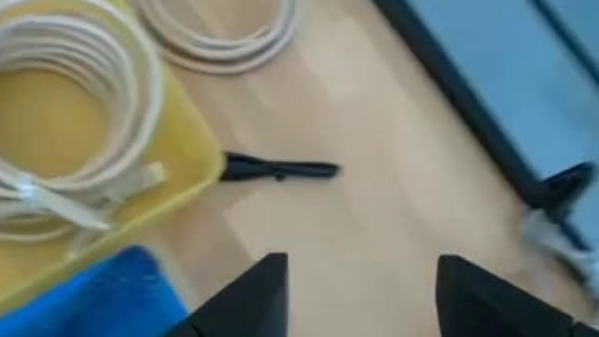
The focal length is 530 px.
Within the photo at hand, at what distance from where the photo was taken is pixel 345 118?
1.540 feet

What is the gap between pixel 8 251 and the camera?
1.184ft

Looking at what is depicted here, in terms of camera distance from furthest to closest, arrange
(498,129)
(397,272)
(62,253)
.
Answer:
(498,129)
(397,272)
(62,253)

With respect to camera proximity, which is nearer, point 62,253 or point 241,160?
point 62,253

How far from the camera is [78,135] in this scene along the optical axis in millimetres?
400

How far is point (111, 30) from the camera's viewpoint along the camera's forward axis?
374 millimetres

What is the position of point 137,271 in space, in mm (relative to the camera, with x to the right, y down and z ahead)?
(-99, 63, 325)

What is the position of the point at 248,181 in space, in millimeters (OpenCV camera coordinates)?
(-41, 11, 428)

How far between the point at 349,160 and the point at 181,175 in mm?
143

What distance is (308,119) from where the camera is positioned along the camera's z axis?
460 millimetres

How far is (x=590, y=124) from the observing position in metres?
1.677

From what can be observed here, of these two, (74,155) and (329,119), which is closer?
(74,155)

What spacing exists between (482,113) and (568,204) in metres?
0.113

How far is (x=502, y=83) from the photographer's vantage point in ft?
5.352

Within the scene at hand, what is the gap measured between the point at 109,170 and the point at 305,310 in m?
0.178

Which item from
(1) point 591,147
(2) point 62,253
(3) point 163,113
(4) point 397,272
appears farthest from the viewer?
(1) point 591,147

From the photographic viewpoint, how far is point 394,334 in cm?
41.8

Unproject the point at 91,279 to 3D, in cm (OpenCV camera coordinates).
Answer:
(-12.4, 6.6, 31.7)

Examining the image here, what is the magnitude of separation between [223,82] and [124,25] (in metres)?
0.102

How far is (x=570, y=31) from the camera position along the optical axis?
1.787 metres

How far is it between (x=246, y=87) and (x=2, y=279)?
232mm

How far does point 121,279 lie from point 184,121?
4.64 inches

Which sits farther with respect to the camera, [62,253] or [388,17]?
[388,17]
